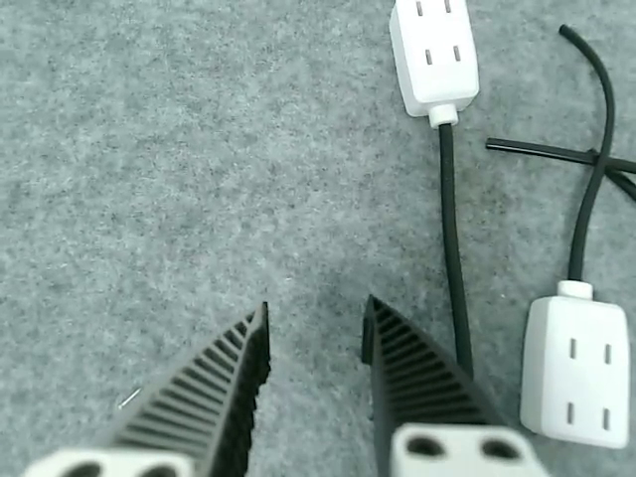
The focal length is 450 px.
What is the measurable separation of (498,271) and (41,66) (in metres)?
0.186

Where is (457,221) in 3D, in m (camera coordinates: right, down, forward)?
(0.055, -0.005, 0.169)

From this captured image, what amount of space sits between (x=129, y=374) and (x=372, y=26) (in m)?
0.157

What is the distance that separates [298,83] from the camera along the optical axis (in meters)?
0.171

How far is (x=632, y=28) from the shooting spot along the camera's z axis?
0.175 meters

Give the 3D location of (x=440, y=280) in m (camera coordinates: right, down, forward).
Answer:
(0.049, 0.017, 0.167)

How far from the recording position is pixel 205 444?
0.255 feet

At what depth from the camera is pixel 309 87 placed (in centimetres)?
17.1

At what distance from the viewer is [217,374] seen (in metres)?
0.096

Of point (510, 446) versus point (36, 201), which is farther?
point (36, 201)

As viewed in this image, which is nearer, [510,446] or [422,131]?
[510,446]

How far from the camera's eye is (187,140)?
0.167 metres

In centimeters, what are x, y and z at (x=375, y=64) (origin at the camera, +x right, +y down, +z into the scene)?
(2.5, -6.6, 17.3)

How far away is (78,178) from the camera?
16.5 cm

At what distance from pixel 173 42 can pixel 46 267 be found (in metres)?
0.095

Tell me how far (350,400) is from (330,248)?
5.5cm

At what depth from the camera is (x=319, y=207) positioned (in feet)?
0.547

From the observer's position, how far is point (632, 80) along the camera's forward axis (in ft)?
0.569

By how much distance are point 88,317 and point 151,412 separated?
90mm
